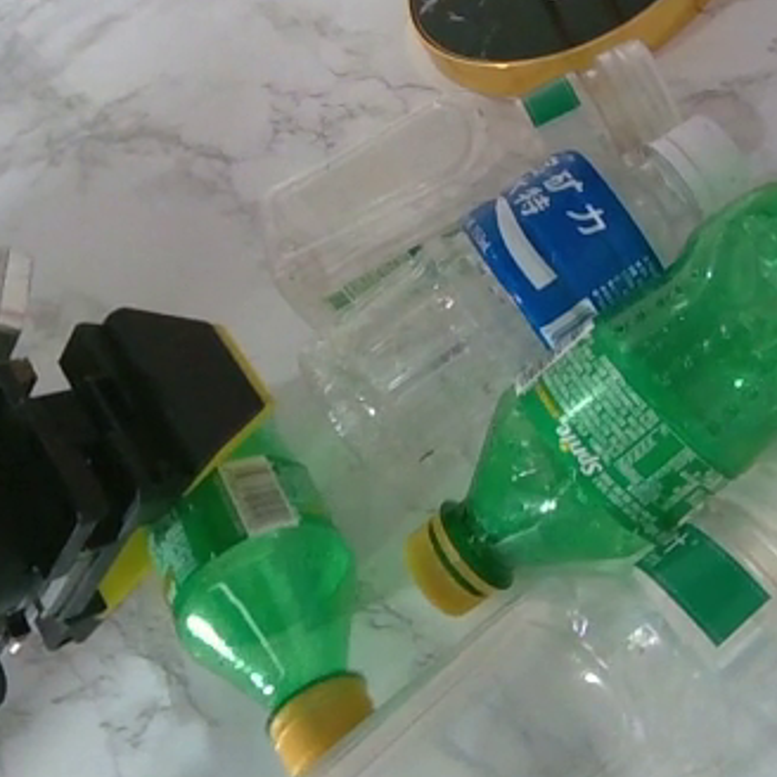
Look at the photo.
If someone accidentally deleted half the image and the bigger green bottle @ 673,380 survived, which half went, right or left?
Left

Suppose a light puff of air blows the small green bottle @ 252,569 slightly toward the camera's left. Do the small green bottle @ 252,569 and the bigger green bottle @ 673,380 end up further apart or closer together?
Further apart

In a 1x2 grid whose cells are indexed by decreasing x, which cell contains the small green bottle @ 252,569, column 1 or column 0?
Column 1

